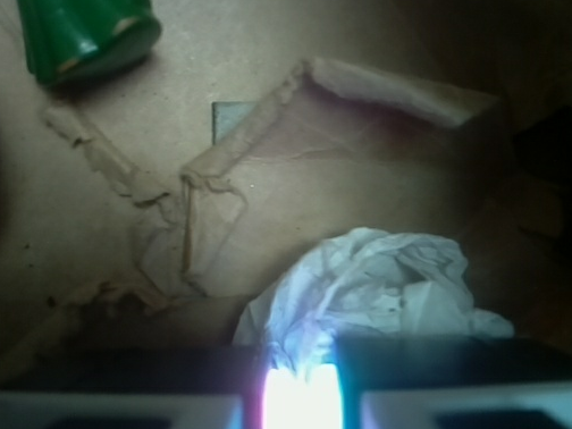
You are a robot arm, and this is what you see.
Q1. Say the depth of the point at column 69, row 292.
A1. Roughly 67mm.

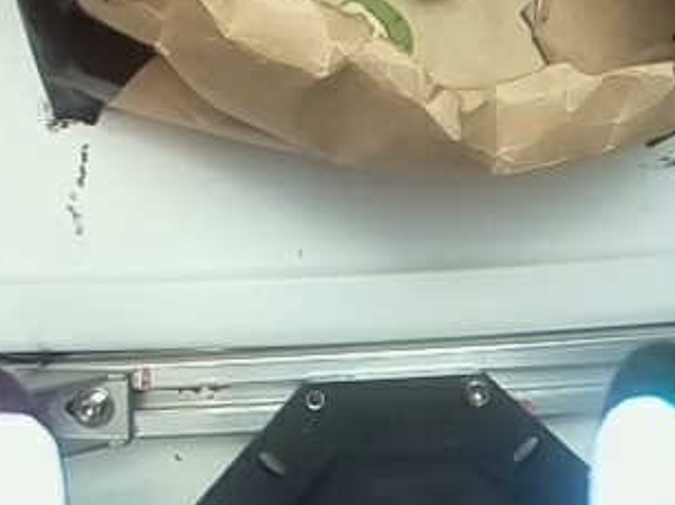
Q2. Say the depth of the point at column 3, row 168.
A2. Roughly 291mm.

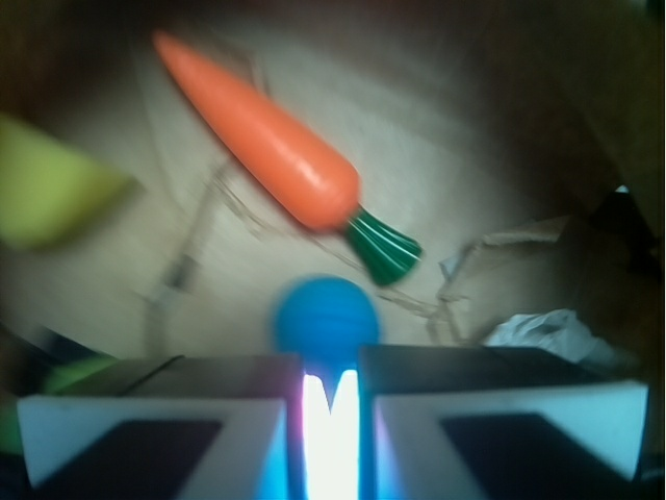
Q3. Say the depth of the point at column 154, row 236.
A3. Roughly 143mm.

